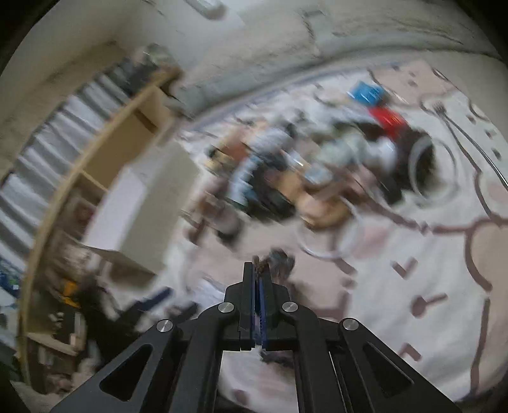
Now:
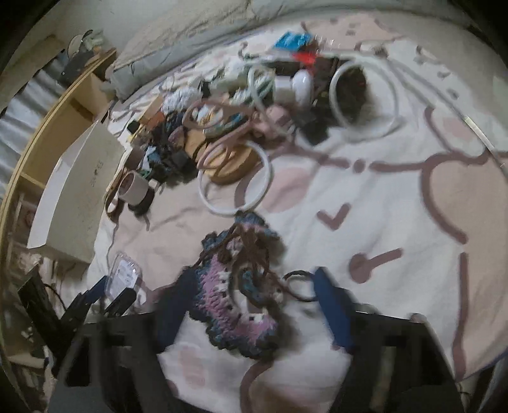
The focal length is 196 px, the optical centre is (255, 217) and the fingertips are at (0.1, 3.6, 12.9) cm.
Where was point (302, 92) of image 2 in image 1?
[388, 162]
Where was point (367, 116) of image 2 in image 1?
[430, 180]
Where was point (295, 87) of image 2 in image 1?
[383, 156]
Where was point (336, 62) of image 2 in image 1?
[413, 135]
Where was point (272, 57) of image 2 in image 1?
[356, 115]
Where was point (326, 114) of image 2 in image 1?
[402, 179]
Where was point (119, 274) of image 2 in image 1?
[199, 292]
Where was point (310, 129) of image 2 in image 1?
[391, 193]
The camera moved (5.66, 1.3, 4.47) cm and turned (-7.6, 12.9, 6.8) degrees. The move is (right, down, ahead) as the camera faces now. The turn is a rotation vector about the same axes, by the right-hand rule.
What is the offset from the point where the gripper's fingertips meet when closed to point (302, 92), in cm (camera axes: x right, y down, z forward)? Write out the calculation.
Same point in image 1: (388, 162)
Lens distortion: too large to triangulate
Depth by eye ≈ 15.7 cm
Right of the camera ≈ 4.6 cm
Down from the camera ≈ -12.0 cm
Offset = (right, down, depth) - fingertips = (4.6, -12.0, 15.7) - (0.1, 3.6, 12.9) = (4.5, -15.6, 2.8) cm
Between the fingers? no
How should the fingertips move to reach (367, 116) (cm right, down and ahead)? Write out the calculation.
Same point in image 1: (430, 180)
Lens distortion: too large to triangulate
Depth by eye ≈ 16.1 cm
Right of the camera ≈ 11.8 cm
Down from the camera ≈ -10.7 cm
Offset = (right, down, depth) - fingertips = (11.8, -10.7, 16.1) - (0.1, 3.6, 12.9) = (11.7, -14.3, 3.2) cm
Between the fingers? no
